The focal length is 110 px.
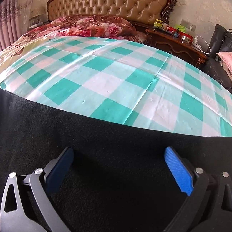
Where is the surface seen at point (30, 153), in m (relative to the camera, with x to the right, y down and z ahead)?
(-0.106, 0.046, 0.100)

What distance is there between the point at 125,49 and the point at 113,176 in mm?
349

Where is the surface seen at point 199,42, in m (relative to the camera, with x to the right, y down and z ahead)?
(0.815, -0.734, 0.667)

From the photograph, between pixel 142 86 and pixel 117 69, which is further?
pixel 117 69

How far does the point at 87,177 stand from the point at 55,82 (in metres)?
0.195

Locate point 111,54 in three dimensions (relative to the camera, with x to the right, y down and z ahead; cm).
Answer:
(-1.4, -17.4, 27.8)

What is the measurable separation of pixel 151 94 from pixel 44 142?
18.0 centimetres

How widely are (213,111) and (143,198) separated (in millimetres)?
235

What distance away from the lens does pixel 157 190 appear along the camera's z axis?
8.9 cm

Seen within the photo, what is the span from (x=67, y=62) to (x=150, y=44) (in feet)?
2.683

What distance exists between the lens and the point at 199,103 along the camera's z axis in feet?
0.613

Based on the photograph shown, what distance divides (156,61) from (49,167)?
329 mm

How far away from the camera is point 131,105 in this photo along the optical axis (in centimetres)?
16.7

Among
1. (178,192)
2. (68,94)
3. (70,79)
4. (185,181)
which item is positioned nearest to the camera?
(185,181)

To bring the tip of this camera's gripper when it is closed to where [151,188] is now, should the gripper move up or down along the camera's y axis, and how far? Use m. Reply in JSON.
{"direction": "down", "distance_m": 0.036}

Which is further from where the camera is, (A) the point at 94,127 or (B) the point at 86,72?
(B) the point at 86,72

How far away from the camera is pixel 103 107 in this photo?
0.162 m

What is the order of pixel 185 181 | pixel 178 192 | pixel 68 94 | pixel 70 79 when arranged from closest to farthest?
pixel 185 181 → pixel 178 192 → pixel 68 94 → pixel 70 79

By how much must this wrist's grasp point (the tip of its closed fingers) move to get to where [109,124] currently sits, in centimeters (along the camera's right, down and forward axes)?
(-1.3, -2.8, 0.3)

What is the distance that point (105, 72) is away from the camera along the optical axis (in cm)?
21.8

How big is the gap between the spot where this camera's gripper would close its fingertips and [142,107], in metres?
0.073

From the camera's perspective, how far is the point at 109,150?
4.48 inches

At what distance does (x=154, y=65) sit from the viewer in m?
0.257

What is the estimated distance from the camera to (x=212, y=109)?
182mm

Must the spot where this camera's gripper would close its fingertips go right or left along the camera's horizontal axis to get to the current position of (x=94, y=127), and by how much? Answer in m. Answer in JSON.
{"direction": "left", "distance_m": 0.031}

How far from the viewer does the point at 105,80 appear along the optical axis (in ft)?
0.665
